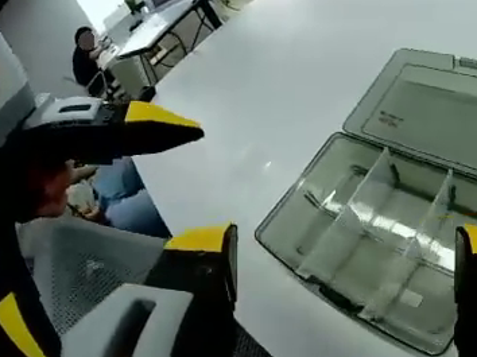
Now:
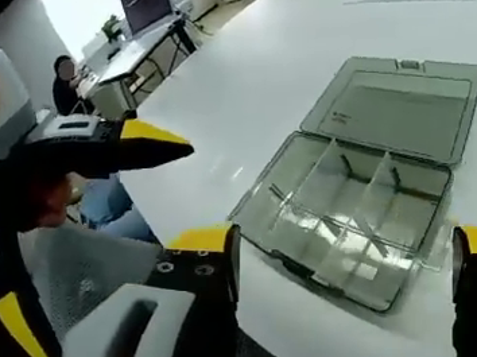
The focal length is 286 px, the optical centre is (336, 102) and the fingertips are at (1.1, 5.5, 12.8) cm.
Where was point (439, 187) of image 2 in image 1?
out of view
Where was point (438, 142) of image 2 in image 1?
out of view
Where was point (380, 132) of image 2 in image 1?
[435, 140]
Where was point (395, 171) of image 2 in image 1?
[453, 189]
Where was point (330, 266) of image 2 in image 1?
[372, 291]
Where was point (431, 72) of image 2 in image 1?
out of view
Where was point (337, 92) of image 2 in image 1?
[385, 87]
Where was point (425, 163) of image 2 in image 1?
out of view
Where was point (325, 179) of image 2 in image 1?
[370, 191]
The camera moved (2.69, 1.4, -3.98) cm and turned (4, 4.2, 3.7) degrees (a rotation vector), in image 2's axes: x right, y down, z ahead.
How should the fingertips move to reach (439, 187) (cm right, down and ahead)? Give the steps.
In image 1: out of view, so can't triangulate
Depth by eye ≈ 21.8 cm
Right of the camera ≈ 8.6 cm
Down from the camera ≈ 7.1 cm
From the fingertips = (right, down, depth) − fingertips = (8.6, 7.1, 21.8) − (1.1, 5.5, 12.8) = (7.5, 1.6, 9.0) cm
Between the fingers? no
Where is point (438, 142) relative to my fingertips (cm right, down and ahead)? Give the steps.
In image 1: out of view, so can't triangulate
Depth by eye ≈ 22.9 cm
Right of the camera ≈ 8.7 cm
Down from the camera ≈ 3.3 cm
From the fingertips = (right, down, depth) − fingertips = (8.7, 3.3, 22.9) − (1.1, 5.5, 12.8) = (7.6, -2.2, 10.1) cm
Between the fingers? no
